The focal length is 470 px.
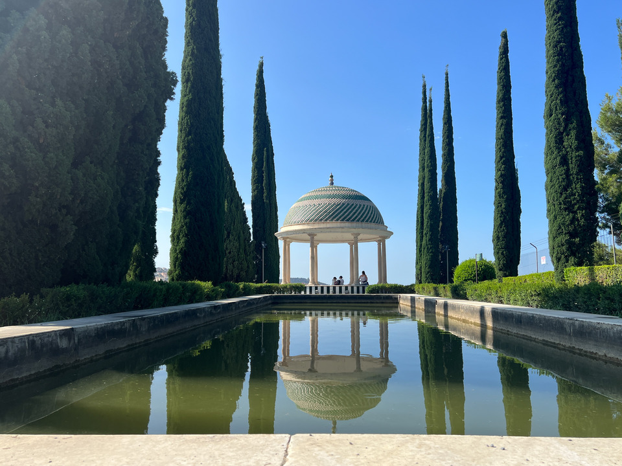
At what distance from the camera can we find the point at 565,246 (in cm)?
1323

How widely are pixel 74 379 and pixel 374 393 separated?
123 inches

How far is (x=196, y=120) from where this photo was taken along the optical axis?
16250 millimetres

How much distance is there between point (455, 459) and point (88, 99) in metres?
9.56

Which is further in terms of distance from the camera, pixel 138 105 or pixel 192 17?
pixel 192 17

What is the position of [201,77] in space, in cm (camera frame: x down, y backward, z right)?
(-556, -1672, -391)

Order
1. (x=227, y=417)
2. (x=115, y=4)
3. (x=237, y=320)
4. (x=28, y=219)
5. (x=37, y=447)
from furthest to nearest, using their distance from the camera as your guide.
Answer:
(x=237, y=320), (x=115, y=4), (x=28, y=219), (x=227, y=417), (x=37, y=447)

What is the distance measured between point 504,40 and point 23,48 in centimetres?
1866

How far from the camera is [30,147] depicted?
7820mm

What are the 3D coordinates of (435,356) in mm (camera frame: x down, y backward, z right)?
(1676, -6336, 1694)

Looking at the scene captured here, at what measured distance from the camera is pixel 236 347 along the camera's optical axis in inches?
285

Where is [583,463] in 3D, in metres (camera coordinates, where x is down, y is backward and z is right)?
(1.02, -2.06, 1.20)

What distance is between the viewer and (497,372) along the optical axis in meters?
5.20

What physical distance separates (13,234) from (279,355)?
4.97 metres

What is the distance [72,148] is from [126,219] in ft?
7.32

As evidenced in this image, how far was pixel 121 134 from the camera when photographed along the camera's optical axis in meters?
10.7

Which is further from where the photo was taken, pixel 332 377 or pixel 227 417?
pixel 332 377

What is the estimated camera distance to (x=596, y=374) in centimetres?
511

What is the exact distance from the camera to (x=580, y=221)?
13109mm

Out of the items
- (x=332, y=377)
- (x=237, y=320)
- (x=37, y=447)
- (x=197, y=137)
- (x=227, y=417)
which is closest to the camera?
(x=37, y=447)

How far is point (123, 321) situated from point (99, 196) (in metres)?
3.29

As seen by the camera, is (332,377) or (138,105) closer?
(332,377)

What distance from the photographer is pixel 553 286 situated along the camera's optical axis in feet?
35.1
